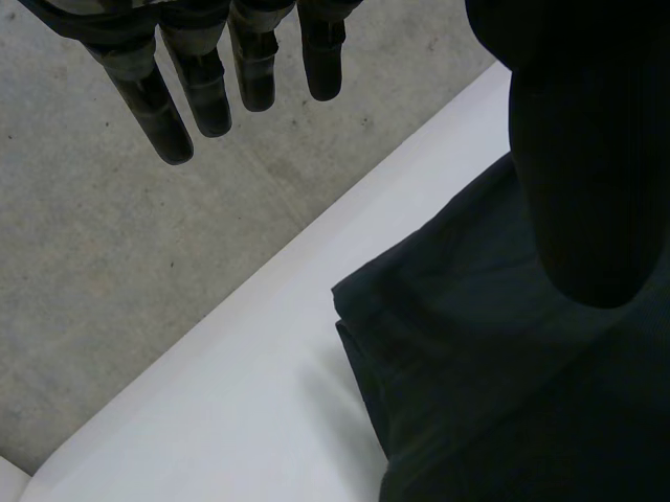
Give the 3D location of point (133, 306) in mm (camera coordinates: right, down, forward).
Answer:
(-341, 89, 689)

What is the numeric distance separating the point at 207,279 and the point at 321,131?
345 millimetres

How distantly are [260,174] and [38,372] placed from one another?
48.3 cm

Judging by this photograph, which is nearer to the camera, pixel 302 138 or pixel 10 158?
pixel 10 158

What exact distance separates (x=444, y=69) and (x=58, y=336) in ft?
2.86

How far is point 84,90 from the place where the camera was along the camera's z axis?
60.9cm

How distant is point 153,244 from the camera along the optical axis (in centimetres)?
68.5

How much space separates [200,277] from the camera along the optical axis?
2.376 feet

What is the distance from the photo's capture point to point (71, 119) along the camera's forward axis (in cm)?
60.9

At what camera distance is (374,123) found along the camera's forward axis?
809mm

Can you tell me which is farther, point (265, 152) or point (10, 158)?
point (265, 152)

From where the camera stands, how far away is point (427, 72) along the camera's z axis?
0.84 m

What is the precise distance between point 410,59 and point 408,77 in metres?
0.04

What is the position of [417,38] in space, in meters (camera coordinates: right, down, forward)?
(0.163, -0.436, 0.822)

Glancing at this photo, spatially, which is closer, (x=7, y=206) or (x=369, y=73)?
(x=7, y=206)

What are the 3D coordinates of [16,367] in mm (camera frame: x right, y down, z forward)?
(-499, 177, 635)

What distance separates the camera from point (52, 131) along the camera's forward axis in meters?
0.60

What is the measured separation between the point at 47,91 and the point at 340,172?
1.583 feet

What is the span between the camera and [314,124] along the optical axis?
2.510ft

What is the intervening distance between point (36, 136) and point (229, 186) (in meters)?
0.29

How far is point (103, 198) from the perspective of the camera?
0.64 meters
